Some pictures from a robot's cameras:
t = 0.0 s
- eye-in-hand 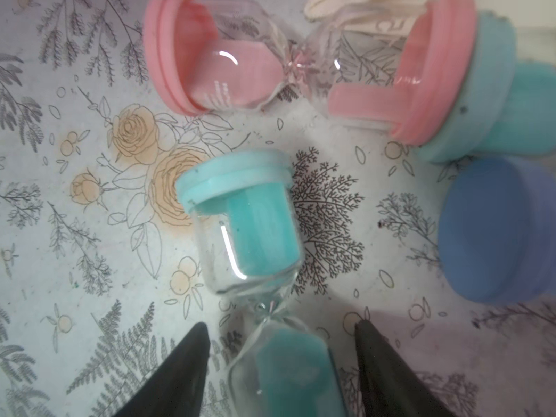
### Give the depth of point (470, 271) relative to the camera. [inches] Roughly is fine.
3

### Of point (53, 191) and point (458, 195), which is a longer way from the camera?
point (53, 191)

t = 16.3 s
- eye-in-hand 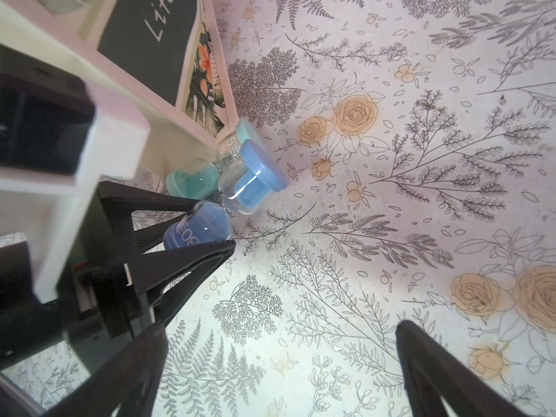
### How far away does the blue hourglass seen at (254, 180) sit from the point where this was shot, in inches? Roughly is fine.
8

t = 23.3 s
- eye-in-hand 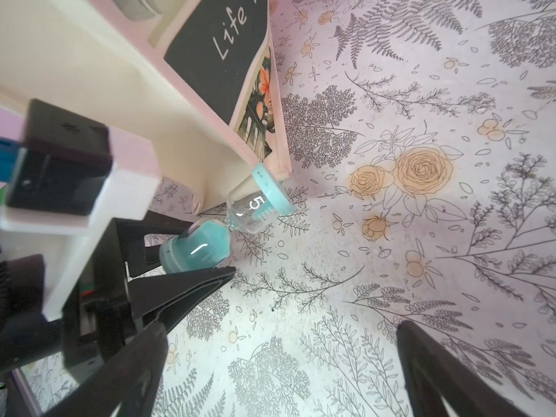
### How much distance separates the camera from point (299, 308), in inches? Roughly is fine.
8

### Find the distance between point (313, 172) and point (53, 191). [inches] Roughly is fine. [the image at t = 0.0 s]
6

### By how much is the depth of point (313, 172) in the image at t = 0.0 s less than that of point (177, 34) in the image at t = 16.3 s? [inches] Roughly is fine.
4

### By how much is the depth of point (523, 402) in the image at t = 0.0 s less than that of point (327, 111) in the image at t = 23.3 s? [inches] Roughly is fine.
6

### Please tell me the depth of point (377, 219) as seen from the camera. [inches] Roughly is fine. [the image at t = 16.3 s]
8

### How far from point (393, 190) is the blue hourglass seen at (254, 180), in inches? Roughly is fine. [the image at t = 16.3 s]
5

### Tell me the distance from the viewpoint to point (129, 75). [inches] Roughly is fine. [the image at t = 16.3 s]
7

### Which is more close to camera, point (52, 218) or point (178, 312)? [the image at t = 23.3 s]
point (52, 218)

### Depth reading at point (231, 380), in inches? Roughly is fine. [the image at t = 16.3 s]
9

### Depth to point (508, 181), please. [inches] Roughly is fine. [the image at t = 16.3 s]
7

